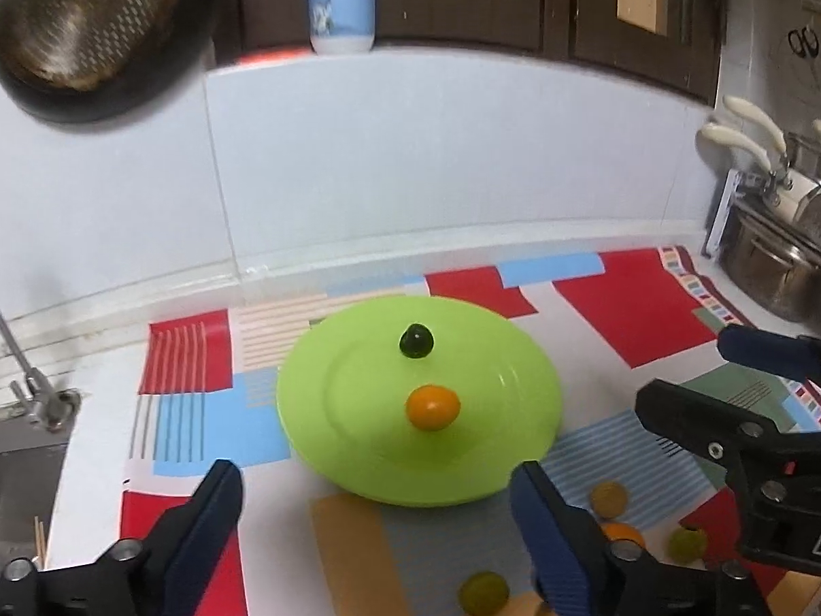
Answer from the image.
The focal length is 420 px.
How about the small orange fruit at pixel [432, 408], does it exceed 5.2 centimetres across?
No
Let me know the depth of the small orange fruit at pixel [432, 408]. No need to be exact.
0.29 metres
